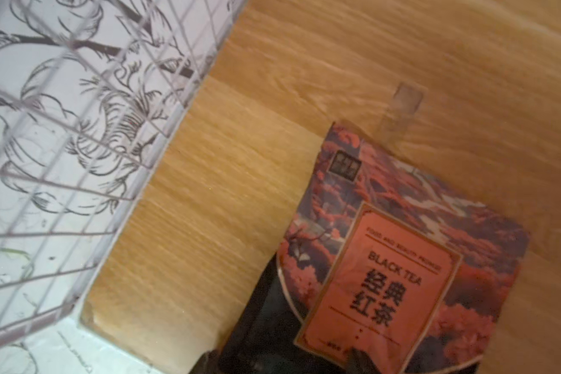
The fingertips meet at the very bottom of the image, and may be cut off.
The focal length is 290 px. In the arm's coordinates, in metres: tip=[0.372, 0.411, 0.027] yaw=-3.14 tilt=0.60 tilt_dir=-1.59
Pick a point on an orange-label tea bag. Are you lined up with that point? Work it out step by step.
Orange-label tea bag: at (389, 279)
Going straight down, the gripper lands at: (286, 371)
Offset right in the picture ≈ 0.034 m
Offset up in the picture ≈ 0.028 m
Picture right, in the arm's axes = (cos(yaw), sin(yaw)) = (cos(-3.14), sin(-3.14)) = (-1.000, -0.002)
Picture up, in the arm's axes = (-sin(yaw), cos(yaw)) = (0.002, -1.000)
Move = offset right × picture right + offset up × picture up = 0.034 × (-1.000, -0.002) + 0.028 × (0.002, -1.000) = (-0.034, -0.028) m
New position = tip + move = (0.372, 0.411) + (-0.034, -0.028) = (0.338, 0.383) m
Distance to move = √((-0.034)² + (-0.028)²) = 0.044 m
Lined up (within 0.02 m)? 0.044 ≥ 0.02, so no
